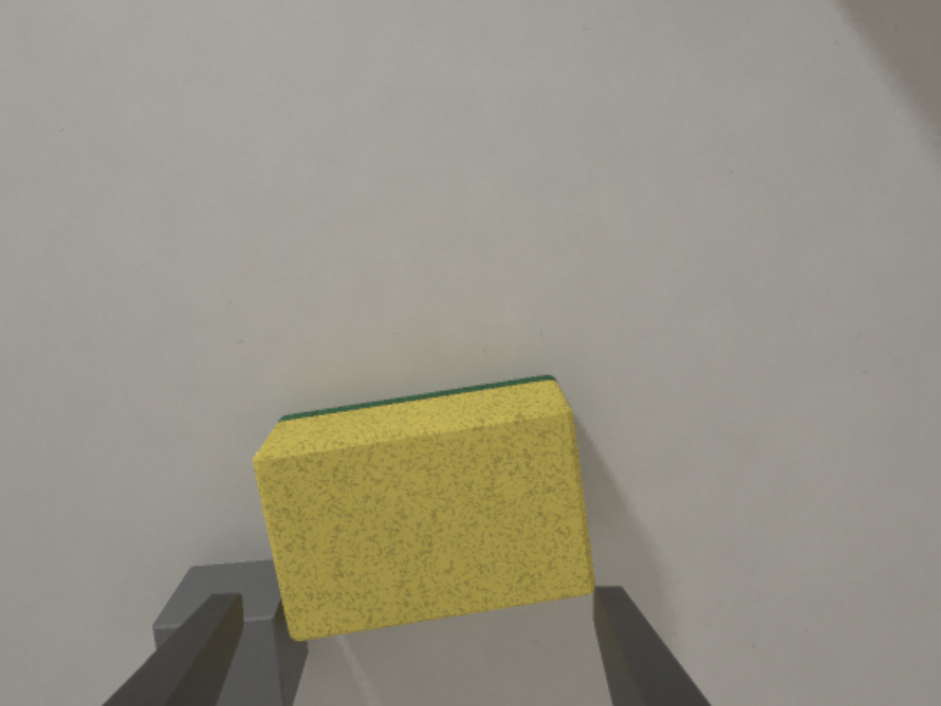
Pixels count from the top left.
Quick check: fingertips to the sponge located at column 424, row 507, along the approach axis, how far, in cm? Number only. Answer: 6
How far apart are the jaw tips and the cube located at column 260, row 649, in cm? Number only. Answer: 9
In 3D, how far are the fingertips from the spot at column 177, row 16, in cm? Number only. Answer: 19
